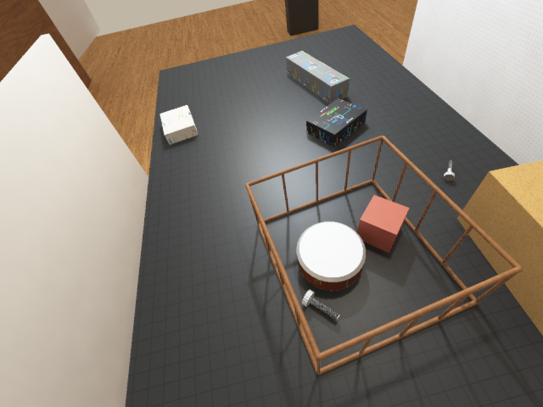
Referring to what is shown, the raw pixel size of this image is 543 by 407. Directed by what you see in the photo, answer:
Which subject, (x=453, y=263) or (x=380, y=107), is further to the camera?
(x=380, y=107)

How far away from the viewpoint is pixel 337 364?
0.290 meters

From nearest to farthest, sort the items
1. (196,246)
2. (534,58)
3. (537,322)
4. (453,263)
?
(537,322)
(453,263)
(196,246)
(534,58)

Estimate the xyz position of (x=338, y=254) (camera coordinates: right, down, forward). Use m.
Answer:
(0.081, 0.063, 0.335)

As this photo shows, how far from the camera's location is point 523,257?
289 mm

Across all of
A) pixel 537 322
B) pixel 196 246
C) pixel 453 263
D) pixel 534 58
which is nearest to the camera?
pixel 537 322

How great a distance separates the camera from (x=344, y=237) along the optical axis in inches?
13.72

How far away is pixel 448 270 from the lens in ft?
1.102

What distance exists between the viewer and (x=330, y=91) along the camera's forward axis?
56.8 cm

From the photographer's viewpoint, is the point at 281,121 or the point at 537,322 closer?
the point at 537,322

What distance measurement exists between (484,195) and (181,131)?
1.690 feet

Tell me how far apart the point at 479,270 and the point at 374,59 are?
558 mm

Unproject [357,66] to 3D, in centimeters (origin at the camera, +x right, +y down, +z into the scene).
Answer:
(21.0, -33.5, 67.3)

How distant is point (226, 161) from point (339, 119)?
22.3 centimetres

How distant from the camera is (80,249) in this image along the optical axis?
615 mm

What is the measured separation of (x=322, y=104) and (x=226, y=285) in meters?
0.429

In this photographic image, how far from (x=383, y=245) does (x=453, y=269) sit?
8.5 centimetres

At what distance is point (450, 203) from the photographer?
29.4 cm

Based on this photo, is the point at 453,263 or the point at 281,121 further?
the point at 281,121

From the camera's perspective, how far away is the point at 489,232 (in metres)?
0.329

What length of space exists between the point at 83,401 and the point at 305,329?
548mm

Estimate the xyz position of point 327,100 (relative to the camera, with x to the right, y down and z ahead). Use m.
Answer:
(0.121, -0.221, 0.590)

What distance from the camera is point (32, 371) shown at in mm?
438
